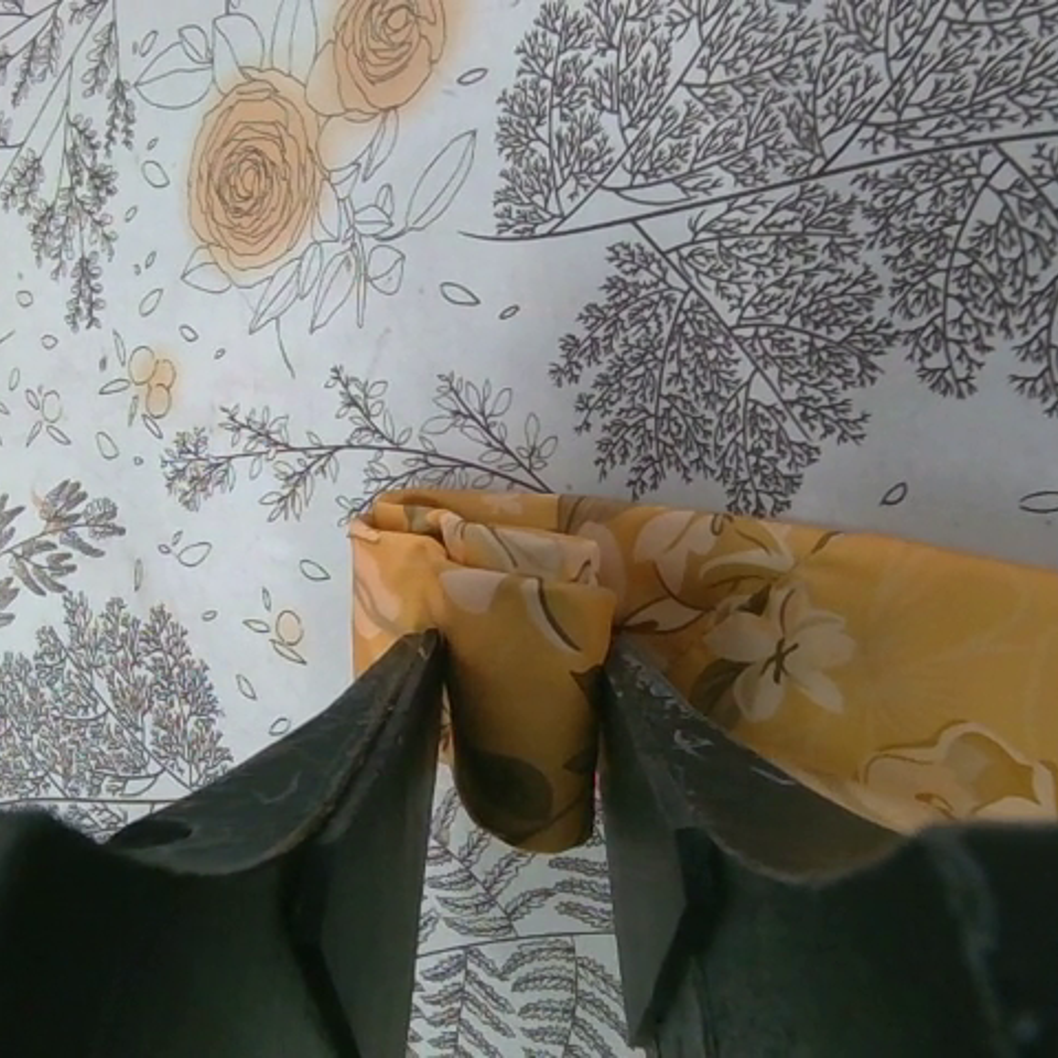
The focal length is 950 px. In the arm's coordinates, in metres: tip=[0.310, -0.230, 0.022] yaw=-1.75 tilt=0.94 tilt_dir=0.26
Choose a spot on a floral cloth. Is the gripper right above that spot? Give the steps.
Floral cloth: at (964, 688)
Where the gripper would land: (560, 645)
Error right in the image ~ 0.064 m
Error up in the image ~ 0.000 m
Image right, in the arm's axes = (cos(yaw), sin(yaw)) = (cos(-1.75), sin(-1.75)) = (-0.178, -0.984)
Image up, in the arm's axes = (-sin(yaw), cos(yaw)) = (0.984, -0.178)
Move = error right * image right + error up * image up = 0.064 * (-0.178, -0.984) + 0.000 * (0.984, -0.178) = (-0.011, -0.063) m
Goal = tip + move = (0.310, -0.230) + (-0.011, -0.063) = (0.299, -0.293) m
Distance to move = sqrt((-0.011)**2 + (-0.063)**2) = 0.064 m
Lined up (within 0.02 m)? 0.064 >= 0.02, so no
